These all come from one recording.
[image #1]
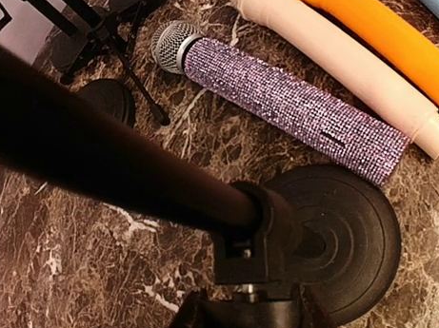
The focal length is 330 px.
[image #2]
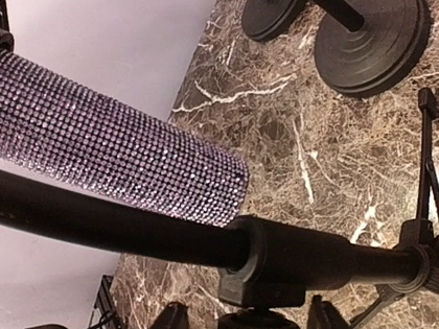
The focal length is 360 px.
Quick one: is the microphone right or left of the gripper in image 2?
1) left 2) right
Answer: 1
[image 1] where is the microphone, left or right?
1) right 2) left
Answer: 1
